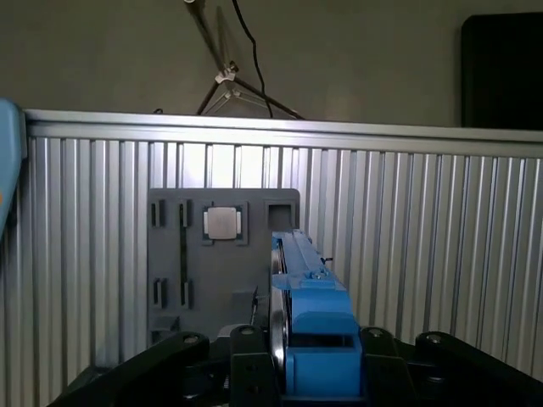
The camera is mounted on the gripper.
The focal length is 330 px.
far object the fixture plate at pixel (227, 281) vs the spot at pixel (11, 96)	the spot at pixel (11, 96)
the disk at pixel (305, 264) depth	13.9 cm
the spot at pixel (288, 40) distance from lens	122.3 cm
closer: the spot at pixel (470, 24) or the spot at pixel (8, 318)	the spot at pixel (8, 318)
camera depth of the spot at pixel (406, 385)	7.6 cm
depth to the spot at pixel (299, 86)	123.0 cm
